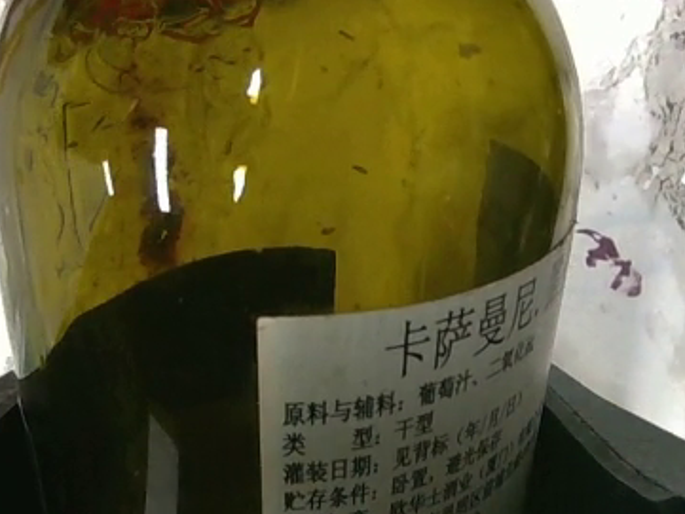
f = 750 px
1. For the surface at column 568, row 308 and the surface at column 644, row 473, whose distance to the camera is larger? Reply in plain English.
the surface at column 568, row 308
2. what depth is the wine bottle at column 283, row 175 at
Reply in plain English.
6.6 cm, roughly.
3. Range to the surface at column 133, row 175? Reply in plain English.
I'd estimate 6.8 cm.
4. Distance of the surface at column 61, row 425 from the lens? Reply in plain English.
8.4 cm, roughly.
5. Find the depth of the surface at column 481, row 120. Reply in plain English.
Looks like 7.2 cm.
6. dist the surface at column 302, row 57 to the wine bottle at column 283, row 175? Reply in plain English.
It comes to 1.1 cm.
7. Range to the surface at column 302, row 57? Reply in plain English.
Around 6.7 cm.
